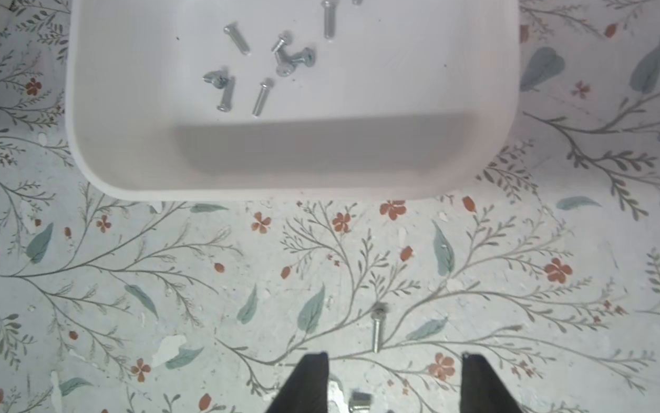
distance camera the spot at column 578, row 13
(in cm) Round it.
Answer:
The camera is 19 cm from the spot at column 578, row 13.
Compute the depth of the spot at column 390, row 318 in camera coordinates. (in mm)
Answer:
Somewhere near 229 mm.
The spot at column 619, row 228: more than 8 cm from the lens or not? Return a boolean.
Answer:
True
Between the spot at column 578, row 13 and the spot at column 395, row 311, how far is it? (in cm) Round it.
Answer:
~21 cm
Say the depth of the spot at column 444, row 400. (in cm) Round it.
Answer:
Roughly 22 cm.
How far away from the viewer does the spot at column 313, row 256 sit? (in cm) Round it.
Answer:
25 cm from the camera.
